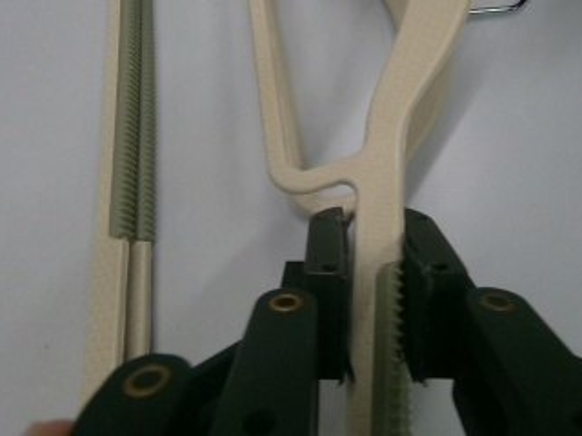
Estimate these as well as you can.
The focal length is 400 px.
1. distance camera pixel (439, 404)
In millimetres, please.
89 millimetres
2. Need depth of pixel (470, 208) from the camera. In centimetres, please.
12.1 centimetres
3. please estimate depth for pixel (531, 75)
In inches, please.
5.4 inches
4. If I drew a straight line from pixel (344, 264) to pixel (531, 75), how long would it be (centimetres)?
11.7 centimetres
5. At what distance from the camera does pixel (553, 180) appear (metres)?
0.123 metres
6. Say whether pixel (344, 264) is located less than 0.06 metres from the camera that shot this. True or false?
False
